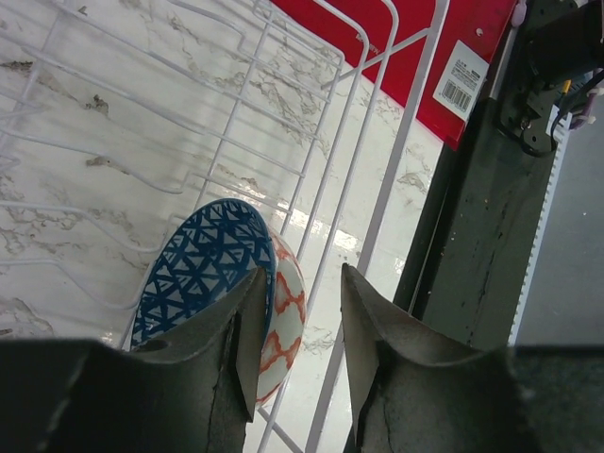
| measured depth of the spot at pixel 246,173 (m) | 0.276 |
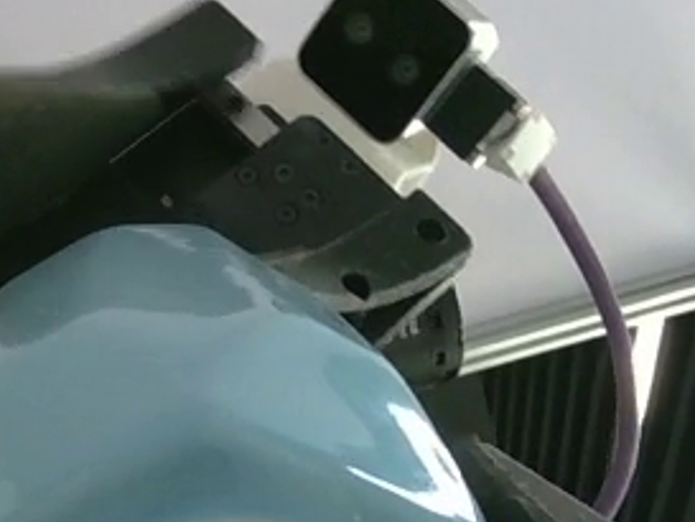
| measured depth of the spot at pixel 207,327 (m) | 0.114 |
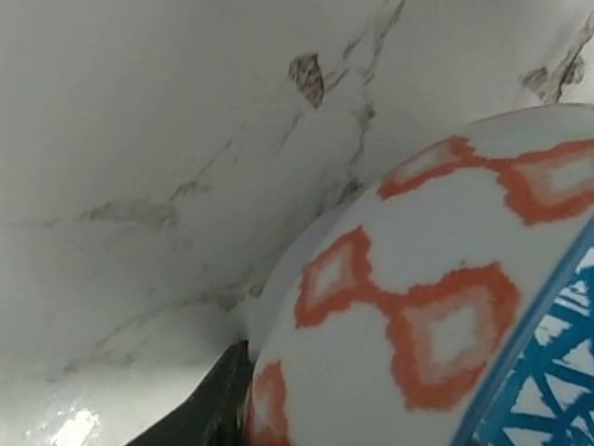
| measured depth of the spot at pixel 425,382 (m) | 0.066 |
